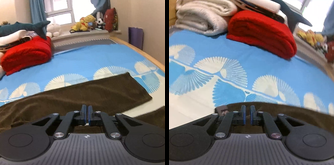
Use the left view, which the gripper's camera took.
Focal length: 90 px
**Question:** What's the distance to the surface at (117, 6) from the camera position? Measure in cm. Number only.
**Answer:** 97.9

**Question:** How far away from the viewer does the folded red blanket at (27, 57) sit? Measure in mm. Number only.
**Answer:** 777

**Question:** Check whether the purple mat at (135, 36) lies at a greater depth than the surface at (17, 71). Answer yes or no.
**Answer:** yes

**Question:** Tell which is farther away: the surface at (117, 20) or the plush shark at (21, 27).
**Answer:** surface at (117, 20)

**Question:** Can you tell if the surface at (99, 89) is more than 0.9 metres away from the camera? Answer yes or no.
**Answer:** no

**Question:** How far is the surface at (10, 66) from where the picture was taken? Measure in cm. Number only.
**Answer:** 78.0

